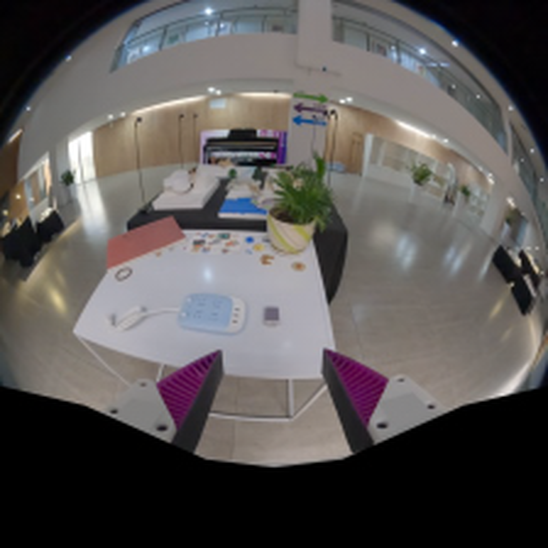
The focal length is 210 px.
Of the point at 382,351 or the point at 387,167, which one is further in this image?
the point at 387,167

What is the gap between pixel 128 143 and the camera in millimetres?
4596

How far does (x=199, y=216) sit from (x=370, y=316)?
1.473m

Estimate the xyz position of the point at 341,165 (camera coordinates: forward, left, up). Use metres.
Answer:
(5.031, -1.807, 2.900)

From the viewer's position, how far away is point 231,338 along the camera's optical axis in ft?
1.704

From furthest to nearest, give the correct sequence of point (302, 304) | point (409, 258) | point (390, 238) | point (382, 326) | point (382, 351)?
1. point (390, 238)
2. point (409, 258)
3. point (382, 326)
4. point (382, 351)
5. point (302, 304)

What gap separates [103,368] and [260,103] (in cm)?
615.4

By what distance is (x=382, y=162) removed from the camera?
475.1 cm

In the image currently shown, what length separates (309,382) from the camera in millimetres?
1194

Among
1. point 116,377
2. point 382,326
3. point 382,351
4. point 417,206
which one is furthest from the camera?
point 417,206

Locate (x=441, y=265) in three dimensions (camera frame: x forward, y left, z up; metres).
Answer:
(2.302, -2.348, 0.106)

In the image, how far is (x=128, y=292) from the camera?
0.596 metres

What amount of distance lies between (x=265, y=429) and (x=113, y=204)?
180.90 inches

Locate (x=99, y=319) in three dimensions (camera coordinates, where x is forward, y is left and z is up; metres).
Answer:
(0.491, 0.557, -0.147)

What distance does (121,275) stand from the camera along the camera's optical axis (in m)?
0.652

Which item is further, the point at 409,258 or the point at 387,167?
the point at 387,167

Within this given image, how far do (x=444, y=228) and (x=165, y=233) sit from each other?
4.901m

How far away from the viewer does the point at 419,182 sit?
3722mm

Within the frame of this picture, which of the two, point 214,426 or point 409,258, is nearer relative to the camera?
point 214,426

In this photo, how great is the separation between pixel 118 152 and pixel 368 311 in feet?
26.213

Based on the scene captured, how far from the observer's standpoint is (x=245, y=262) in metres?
0.762

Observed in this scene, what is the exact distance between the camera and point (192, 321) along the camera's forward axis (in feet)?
1.683

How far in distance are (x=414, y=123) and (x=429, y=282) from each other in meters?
4.171
